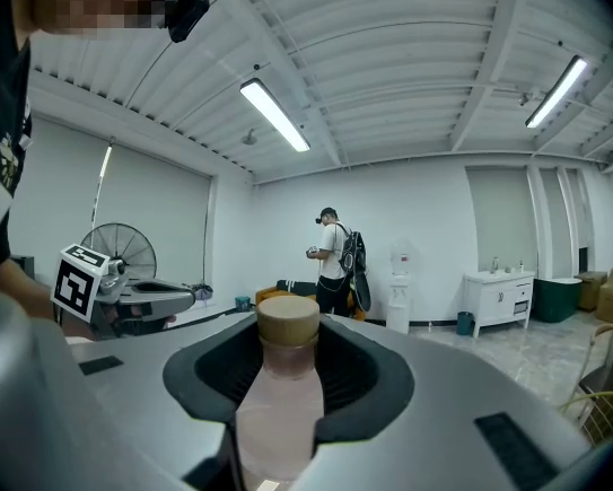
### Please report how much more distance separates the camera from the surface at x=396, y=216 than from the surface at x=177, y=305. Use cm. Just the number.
248

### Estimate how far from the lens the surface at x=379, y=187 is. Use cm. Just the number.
278

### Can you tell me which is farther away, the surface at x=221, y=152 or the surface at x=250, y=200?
surface at x=250, y=200

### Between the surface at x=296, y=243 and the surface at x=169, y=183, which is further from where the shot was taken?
surface at x=296, y=243

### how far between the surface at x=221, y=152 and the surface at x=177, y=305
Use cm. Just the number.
331

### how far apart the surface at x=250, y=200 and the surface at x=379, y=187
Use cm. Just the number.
270

